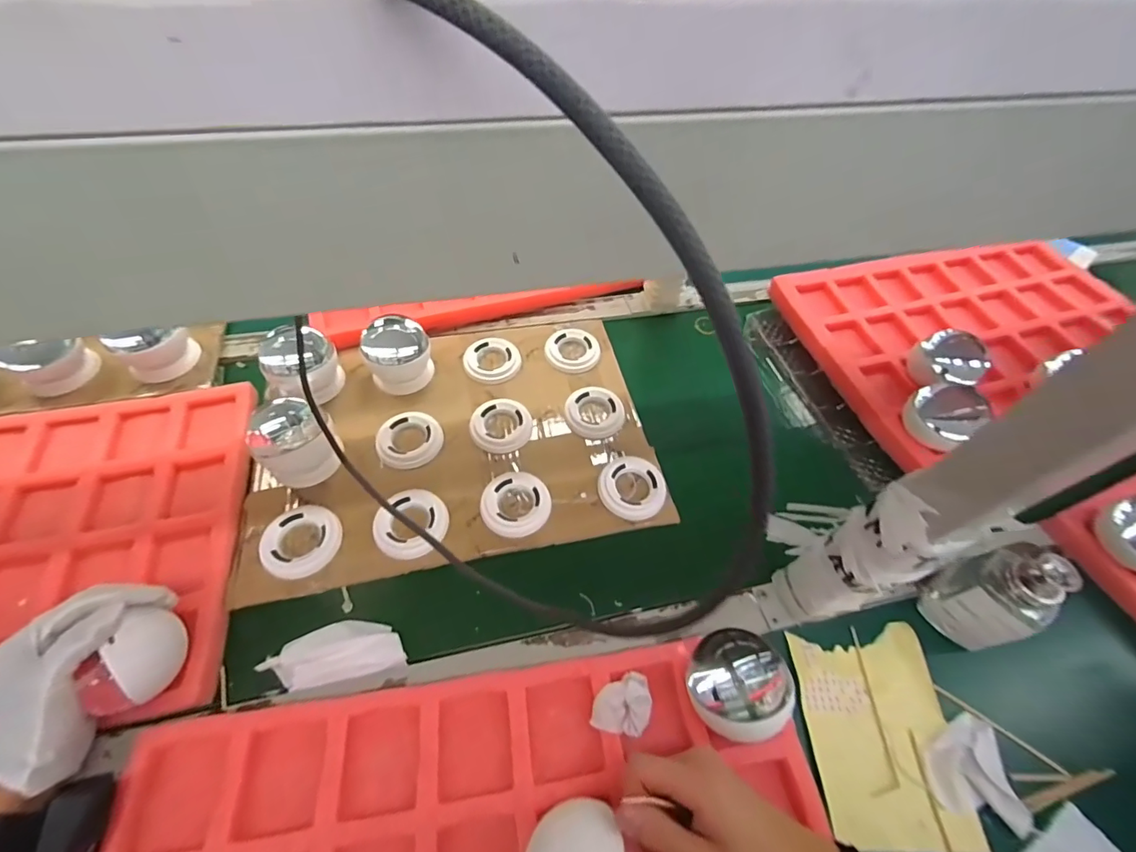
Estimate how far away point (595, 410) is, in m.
0.573
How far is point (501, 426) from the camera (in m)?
0.552
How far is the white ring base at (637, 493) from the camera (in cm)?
52.1
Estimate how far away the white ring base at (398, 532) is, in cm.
49.0
